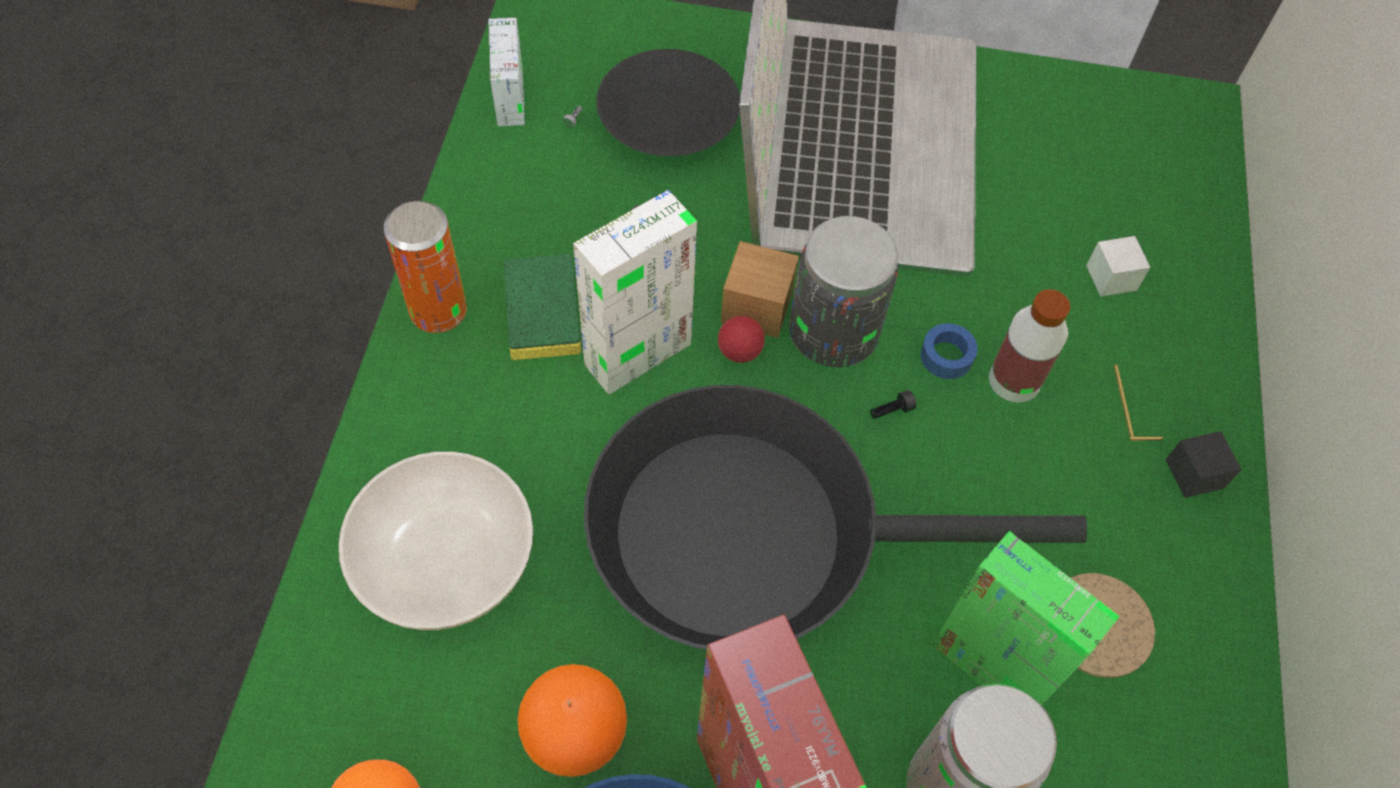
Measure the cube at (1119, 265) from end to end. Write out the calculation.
Physical size ≈ 5.2 cm
Opposite edges: (1089, 271), (1146, 261)
Size in pixels = √((1146 − 1089)² + (271 − 261)²) = 58 px
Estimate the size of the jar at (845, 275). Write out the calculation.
Physical size ≈ 14.0 cm
Opposite edges: (821, 364), (862, 218)
Size in pixels = √((862 − 821)² + (364 − 218)²) = 152 px
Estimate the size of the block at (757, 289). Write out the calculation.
Physical size ≈ 6.6 cm
Opposite edges: (751, 317), (768, 248)
Size in pixels = √((768 − 751)² + (317 − 248)²) = 71 px
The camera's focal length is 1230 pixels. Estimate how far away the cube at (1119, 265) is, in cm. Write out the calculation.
Distance = focal length × physical size ÷ size in pixels = 1230 × 5.2 ÷ 58 = 110.3 cm
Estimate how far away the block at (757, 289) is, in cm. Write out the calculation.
Distance = focal length × physical size ÷ size in pixels = 1230 × 6.6 ÷ 71 = 114.3 cm
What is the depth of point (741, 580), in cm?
101.9
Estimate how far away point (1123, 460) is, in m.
1.093
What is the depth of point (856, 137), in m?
1.259
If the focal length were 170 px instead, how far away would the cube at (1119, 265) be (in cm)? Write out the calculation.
Distance = focal length × physical size ÷ size in pixels = 170 × 5.2 ÷ 58 = 15.2 cm
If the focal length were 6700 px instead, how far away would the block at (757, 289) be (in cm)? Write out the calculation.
Distance = focal length × physical size ÷ size in pixels = 6700 × 6.6 ÷ 71 = 622.8 cm
